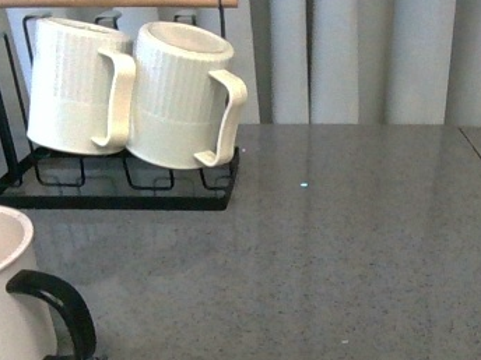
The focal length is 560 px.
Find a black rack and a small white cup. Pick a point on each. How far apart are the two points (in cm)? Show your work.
Black rack: pixel (48, 179), depth ≈ 57.9 cm
Small white cup: pixel (83, 71), depth ≈ 44.2 cm
Difference across the image ≈ 11.0 cm
Depth difference = 57.9 - 44.2 = 13.7 cm
Distance = √(difference across the image² + depth difference²) = √(11.0² + 13.7²) = 17.6 cm
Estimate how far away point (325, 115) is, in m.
0.739
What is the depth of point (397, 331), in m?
0.358
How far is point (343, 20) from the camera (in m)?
0.672
